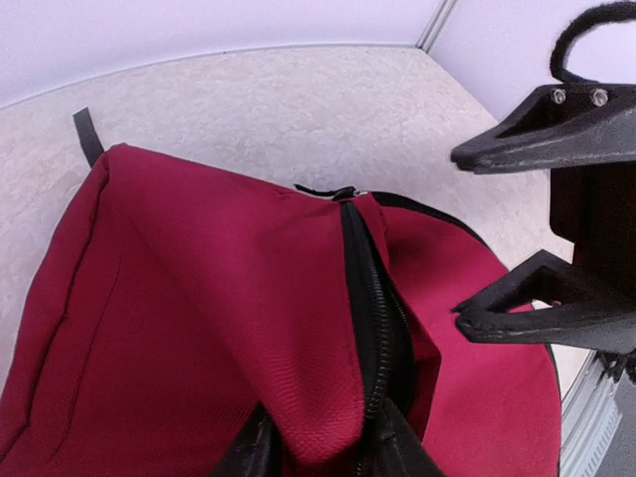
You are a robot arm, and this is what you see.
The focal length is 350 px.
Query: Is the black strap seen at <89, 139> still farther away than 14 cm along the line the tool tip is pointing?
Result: Yes
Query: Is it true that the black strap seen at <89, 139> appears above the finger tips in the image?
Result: Yes
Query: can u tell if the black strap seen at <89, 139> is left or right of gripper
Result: Left
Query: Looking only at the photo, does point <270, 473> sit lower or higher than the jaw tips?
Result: Lower
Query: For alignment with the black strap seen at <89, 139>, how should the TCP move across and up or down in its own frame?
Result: 27.8 cm to the left; 4.1 cm up
